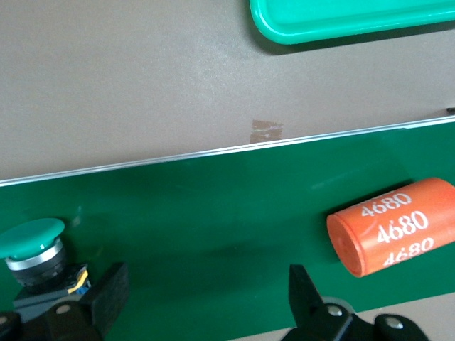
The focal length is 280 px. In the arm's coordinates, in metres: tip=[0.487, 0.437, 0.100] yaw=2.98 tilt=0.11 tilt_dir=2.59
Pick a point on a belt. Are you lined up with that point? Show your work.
Belt: at (213, 206)
Where the gripper would land: (208, 245)
Gap right in the image: about 0.004 m
Gap up in the image: about 0.029 m
Image right, in the arm's axes = (cos(yaw), sin(yaw)) = (cos(2.98), sin(2.98)) = (-0.987, 0.161)
Image up, in the arm's axes = (-sin(yaw), cos(yaw)) = (-0.161, -0.987)
Move = gap right * image right + gap up * image up = 0.004 * (-0.987, 0.161) + 0.029 * (-0.161, -0.987) = (-0.009, -0.028) m
Target = tip + move = (0.487, 0.437) + (-0.009, -0.028) = (0.478, 0.409) m
Distance to move = sqrt((-0.009)^2 + (-0.028)^2) = 0.029 m
Lined up (within 0.02 m)? 0.029 >= 0.02, so no
